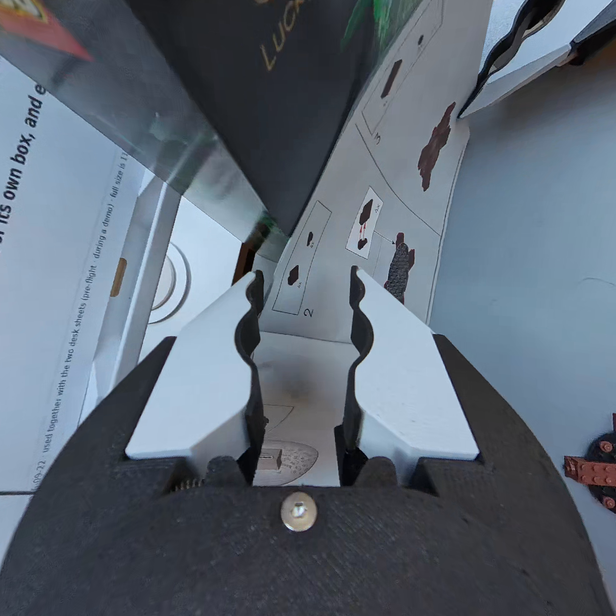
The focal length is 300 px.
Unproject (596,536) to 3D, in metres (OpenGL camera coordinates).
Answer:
(0.222, -0.174, -0.240)

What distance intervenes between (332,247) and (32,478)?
0.166m

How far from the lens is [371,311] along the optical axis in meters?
0.103

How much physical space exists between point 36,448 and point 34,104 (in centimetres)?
14.0

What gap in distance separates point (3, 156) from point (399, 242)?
0.645ft

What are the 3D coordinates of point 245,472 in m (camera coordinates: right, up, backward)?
(-0.038, -0.100, -0.190)

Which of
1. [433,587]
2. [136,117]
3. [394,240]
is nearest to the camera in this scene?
[433,587]

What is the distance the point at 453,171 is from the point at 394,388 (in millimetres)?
246

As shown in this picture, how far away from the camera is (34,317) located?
0.126 meters

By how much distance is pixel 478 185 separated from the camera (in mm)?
262

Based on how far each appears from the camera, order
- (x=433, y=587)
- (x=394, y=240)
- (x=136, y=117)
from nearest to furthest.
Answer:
(x=433, y=587)
(x=136, y=117)
(x=394, y=240)

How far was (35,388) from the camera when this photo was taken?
13.0 centimetres

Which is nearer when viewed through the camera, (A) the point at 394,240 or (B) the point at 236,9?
(B) the point at 236,9

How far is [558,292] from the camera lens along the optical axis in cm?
25.0

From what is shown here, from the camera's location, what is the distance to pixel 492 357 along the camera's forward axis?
10.05 inches

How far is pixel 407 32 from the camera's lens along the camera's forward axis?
4.68 inches

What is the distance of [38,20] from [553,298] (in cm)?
32.1

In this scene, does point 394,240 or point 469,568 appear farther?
point 394,240

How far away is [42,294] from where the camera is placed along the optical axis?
12.6cm

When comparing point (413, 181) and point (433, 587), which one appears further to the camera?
point (413, 181)

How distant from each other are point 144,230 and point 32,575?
0.432 feet

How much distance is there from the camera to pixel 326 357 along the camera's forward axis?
0.164 metres

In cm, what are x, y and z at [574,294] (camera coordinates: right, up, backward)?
(21.8, 1.2, -24.8)
